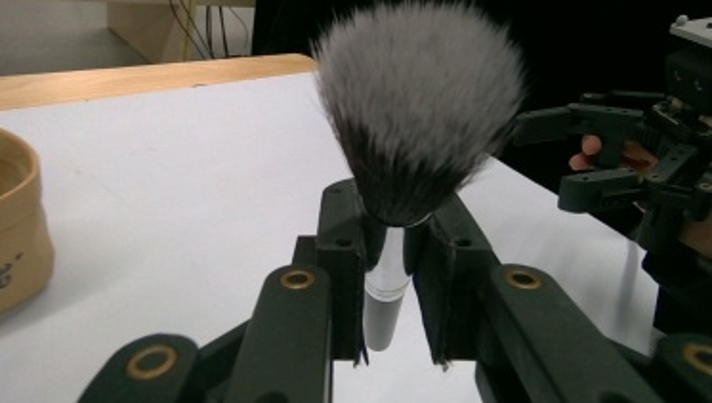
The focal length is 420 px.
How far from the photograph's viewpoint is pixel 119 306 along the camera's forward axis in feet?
0.774

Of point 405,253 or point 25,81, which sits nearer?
point 405,253

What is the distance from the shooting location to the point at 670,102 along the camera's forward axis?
0.289m

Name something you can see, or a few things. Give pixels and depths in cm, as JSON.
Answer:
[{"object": "makeup brush", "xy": [411, 142], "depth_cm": 6.6}]

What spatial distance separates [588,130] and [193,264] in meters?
0.301

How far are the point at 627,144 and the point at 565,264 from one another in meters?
0.160

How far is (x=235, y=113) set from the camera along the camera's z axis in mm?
443

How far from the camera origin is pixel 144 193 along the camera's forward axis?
1.015ft

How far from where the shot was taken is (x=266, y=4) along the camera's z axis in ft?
4.675

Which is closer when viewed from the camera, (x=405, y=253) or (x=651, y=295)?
(x=405, y=253)

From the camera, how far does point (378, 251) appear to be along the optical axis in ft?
0.299

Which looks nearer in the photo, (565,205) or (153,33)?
(565,205)

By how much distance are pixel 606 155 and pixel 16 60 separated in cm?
186.9

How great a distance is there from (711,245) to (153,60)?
1.919 metres

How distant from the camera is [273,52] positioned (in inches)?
59.84

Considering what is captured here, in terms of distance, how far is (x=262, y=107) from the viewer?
0.471 meters

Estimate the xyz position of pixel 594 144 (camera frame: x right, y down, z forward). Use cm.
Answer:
(18.0, -4.3, 31.5)

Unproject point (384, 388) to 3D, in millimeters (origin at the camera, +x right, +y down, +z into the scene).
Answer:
(17, 113, 253)
